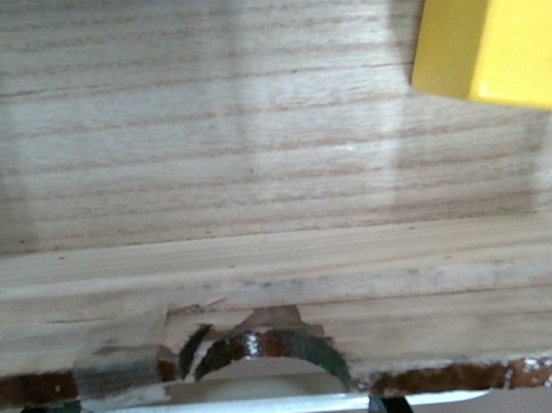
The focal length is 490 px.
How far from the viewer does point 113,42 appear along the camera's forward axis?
15.5 cm

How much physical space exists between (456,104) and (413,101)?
1.4 centimetres

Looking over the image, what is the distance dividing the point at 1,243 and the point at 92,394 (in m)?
0.085

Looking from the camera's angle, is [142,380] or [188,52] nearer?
[142,380]

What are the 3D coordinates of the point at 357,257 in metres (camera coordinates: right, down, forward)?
(0.024, 0.016, 0.150)

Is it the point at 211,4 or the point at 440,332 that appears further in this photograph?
the point at 211,4

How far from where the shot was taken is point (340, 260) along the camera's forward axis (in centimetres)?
14.9

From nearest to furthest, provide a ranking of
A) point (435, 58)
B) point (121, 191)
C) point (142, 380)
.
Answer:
1. point (142, 380)
2. point (435, 58)
3. point (121, 191)

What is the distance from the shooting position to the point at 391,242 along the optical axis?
0.159 metres

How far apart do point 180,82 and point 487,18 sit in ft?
0.299

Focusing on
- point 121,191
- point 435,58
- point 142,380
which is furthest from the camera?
point 121,191

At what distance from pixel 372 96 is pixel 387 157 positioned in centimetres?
2.1

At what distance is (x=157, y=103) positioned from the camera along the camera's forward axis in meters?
0.161

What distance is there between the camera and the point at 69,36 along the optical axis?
0.153 m

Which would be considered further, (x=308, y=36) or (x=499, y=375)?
(x=308, y=36)

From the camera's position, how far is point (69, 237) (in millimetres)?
170

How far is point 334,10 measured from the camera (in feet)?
0.512

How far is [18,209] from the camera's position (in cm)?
16.7

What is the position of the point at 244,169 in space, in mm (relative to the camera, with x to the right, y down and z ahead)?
(-11, -13, 167)

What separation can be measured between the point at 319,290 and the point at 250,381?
0.042 metres

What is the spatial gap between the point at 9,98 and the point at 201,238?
0.256 feet

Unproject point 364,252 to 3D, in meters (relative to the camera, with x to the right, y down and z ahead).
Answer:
(0.027, 0.014, 0.153)

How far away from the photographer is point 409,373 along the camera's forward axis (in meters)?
0.113
